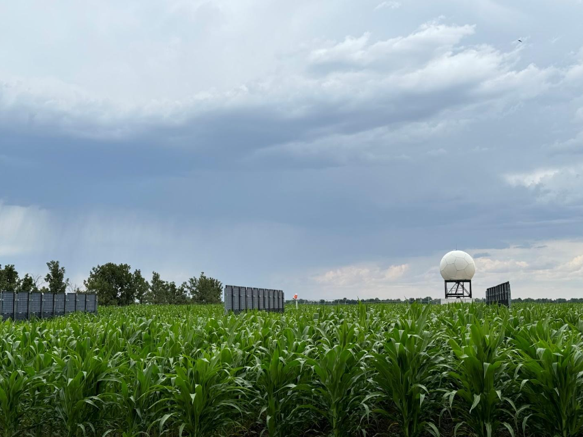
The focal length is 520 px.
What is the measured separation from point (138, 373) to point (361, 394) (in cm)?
297

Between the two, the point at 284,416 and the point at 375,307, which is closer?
the point at 284,416

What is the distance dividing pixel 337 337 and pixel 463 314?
3.50 m

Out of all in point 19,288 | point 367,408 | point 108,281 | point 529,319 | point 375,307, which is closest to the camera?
point 367,408

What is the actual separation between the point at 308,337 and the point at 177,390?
3.05 metres

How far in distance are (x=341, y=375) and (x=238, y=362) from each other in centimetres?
167

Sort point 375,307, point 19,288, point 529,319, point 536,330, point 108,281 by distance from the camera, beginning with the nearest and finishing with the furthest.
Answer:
point 536,330 < point 529,319 < point 375,307 < point 19,288 < point 108,281

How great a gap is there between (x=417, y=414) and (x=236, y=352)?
8.82 feet

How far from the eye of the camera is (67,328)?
11.7 m

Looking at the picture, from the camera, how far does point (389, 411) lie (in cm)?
764

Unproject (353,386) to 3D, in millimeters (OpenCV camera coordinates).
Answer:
(831, 2257, 6949)

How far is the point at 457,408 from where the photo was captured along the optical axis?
672 cm

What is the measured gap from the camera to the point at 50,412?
755cm

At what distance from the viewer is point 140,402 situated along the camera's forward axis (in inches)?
268

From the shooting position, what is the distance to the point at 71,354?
8.09m

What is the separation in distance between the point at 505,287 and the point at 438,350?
24.8 m

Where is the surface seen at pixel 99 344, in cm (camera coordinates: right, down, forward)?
(-351, 232, 952)

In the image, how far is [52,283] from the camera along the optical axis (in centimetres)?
6662

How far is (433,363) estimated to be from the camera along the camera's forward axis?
7058mm

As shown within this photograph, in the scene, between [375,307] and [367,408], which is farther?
[375,307]

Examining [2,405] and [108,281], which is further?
[108,281]

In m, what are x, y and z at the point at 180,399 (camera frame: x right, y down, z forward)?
(-1.41, 2.30, 6.58)

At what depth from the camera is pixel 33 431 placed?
7.71 meters
